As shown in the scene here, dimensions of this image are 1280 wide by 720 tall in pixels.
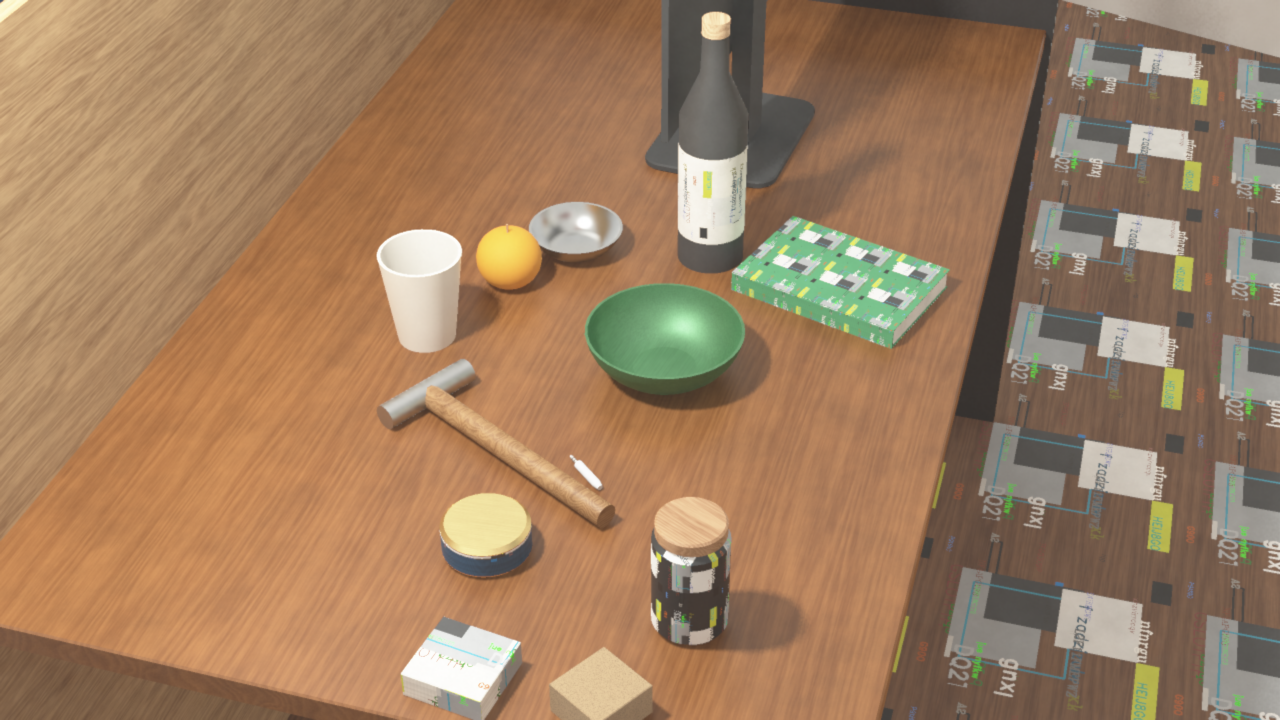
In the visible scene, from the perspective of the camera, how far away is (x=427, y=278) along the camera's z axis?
182.9 centimetres

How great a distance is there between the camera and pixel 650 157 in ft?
7.225

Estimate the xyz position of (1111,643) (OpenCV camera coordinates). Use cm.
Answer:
(67.5, 40.6, 253.1)

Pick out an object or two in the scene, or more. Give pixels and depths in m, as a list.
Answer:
- plug (587, 473): 1.733 m
- cup (422, 296): 1.845 m

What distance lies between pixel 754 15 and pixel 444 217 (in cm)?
44.4

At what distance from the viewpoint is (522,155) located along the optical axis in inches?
87.65

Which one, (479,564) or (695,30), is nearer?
(479,564)

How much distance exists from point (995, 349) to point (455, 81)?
1004 mm

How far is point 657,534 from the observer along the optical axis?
1505 mm

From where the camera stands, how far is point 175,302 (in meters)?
1.920

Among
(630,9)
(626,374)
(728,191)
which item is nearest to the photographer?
(626,374)

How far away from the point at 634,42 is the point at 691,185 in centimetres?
57.2

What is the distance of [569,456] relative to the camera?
1.766 m

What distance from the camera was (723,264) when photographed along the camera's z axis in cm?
201.4

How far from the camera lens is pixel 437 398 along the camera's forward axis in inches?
70.92

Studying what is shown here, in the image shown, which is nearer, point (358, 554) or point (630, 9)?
point (358, 554)

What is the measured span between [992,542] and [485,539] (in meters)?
1.279

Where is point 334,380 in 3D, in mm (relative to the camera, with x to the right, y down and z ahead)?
(-322, 22, 1864)
